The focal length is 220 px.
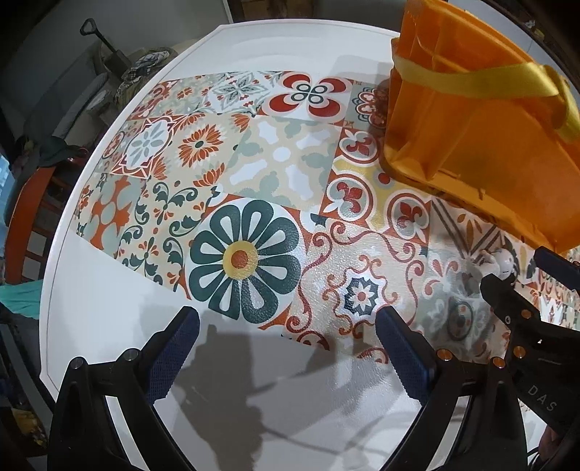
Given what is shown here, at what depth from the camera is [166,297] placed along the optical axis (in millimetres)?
162

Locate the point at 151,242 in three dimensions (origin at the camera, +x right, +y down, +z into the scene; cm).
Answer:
(-12.4, -0.3, 17.8)

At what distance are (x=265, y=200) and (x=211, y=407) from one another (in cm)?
17.4

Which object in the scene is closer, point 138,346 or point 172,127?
point 138,346

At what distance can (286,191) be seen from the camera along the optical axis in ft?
0.576

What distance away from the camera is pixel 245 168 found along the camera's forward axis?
0.611 feet

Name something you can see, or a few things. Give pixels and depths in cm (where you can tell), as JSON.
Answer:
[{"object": "orange chair", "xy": [29, 217]}, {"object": "tile-patterned mat", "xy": [254, 162], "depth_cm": 18.7}, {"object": "orange case", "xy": [471, 126]}, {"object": "round white table", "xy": [109, 308], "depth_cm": 16.5}, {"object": "figurine", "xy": [506, 260]}]

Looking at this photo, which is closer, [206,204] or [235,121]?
[206,204]

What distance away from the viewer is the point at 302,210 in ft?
0.557

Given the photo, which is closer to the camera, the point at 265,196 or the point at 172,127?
the point at 265,196

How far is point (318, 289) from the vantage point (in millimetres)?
152

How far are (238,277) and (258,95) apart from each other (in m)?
0.207

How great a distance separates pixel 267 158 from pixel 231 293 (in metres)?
0.119

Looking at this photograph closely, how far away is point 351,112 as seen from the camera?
0.640ft

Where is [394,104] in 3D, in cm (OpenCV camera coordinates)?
(10.2, -13.7, 16.4)

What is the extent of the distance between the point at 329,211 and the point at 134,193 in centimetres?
20.4

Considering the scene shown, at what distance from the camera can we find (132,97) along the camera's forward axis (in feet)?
2.243

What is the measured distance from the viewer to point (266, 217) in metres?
0.171
